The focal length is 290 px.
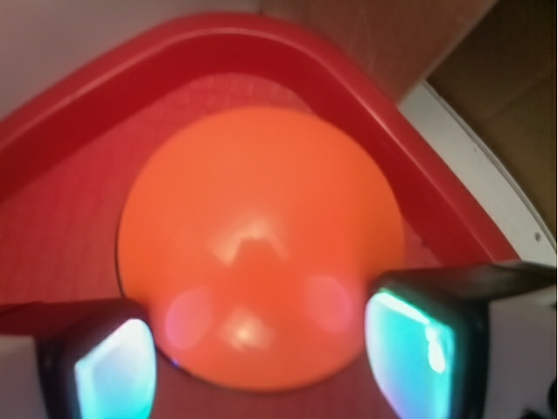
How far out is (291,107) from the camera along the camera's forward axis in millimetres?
116

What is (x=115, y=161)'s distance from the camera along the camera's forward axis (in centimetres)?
10.4

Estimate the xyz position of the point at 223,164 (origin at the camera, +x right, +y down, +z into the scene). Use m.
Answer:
(-0.010, -0.012, 0.071)

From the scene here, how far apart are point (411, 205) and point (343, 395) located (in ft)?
0.235

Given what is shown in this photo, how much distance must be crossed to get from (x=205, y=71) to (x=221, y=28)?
1.7 centimetres

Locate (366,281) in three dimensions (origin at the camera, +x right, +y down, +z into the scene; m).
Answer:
(0.024, 0.016, 0.069)

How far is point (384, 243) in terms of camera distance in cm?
7.1

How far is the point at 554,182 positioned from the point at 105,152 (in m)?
0.180

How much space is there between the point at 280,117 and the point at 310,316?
0.167 feet

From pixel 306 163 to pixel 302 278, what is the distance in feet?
0.093

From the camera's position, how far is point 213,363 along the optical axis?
61 mm

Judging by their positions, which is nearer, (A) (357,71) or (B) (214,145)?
(B) (214,145)

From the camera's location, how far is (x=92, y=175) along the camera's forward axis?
102 mm

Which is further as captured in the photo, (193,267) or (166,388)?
(166,388)

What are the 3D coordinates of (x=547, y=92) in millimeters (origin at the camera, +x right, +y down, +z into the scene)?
(103, -45, 92)

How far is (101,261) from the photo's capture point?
3.79 inches

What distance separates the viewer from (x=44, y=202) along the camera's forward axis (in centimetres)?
9.8

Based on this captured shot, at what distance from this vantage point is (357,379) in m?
0.097

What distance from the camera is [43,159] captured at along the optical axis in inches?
3.84

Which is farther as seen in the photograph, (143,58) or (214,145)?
(143,58)

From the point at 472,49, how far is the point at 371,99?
0.167 feet
